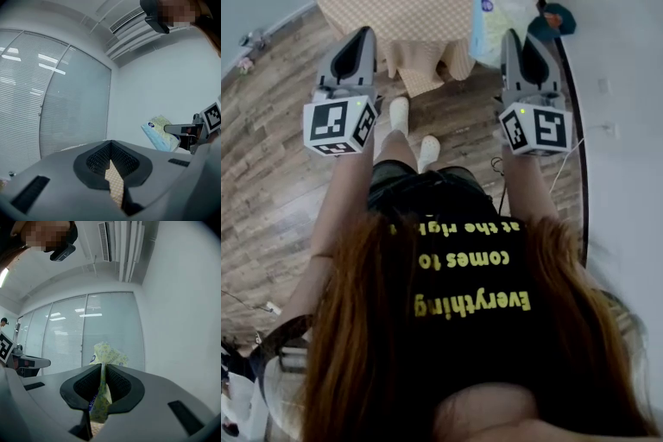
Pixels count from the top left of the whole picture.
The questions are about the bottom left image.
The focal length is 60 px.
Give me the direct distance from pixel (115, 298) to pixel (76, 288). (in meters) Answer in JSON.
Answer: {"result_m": 1.14}
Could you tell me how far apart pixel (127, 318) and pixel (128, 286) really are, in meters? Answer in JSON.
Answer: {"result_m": 0.91}
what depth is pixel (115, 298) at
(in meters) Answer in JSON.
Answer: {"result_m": 1.32}
